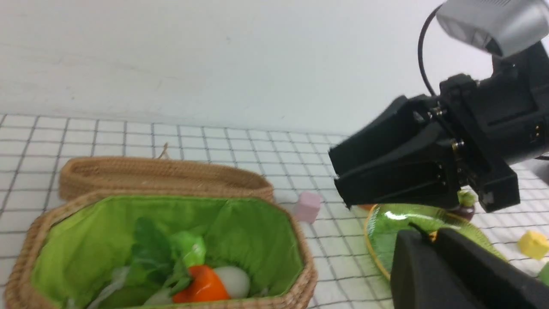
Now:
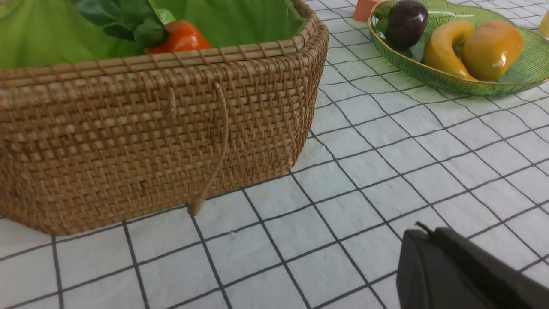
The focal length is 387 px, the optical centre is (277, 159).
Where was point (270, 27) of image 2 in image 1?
[274, 254]
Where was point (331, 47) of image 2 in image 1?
[329, 236]
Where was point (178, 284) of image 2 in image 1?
out of view
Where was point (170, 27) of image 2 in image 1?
[195, 274]
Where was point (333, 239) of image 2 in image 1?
out of view
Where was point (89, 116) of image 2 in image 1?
out of view
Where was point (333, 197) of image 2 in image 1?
out of view
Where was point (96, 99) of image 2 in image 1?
out of view
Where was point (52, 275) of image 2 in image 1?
out of view
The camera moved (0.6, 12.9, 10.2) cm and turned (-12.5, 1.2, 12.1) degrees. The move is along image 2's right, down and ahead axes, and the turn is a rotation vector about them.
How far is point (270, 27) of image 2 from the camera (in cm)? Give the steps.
Match in image 1: (274, 254)
Lens distortion: small
Corrected for the turn = (274, 254) rotated by (12.5, -1.2, -12.1) degrees = (277, 168)
Parallax in y = 168 - 27 = 141 px
Pixels from centre = 168 - 159 = 9 px
Depth = (focal length × move down - pixels from centre × move ahead) / parallax = (387 × 12.9 - 9 × 10.2) / 141 = (4992.3 - 91.8) / 141 = 4900.5 / 141 = 34.8 cm
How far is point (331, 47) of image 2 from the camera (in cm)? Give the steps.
Match in image 1: (329, 236)
Lens distortion: small
Corrected for the turn = (329, 236) rotated by (12.5, -1.2, -12.1) degrees = (326, 140)
Parallax in y = 140 - 47 = 93 px
Pixels from centre = 140 - 159 = -19 px
Depth = (focal length × move down - pixels from centre × move ahead) / parallax = (387 × 12.9 - (-19) × 10.2) / 93 = (4992.3 - (-193.8)) / 93 = 5186.1 / 93 = 55.8 cm
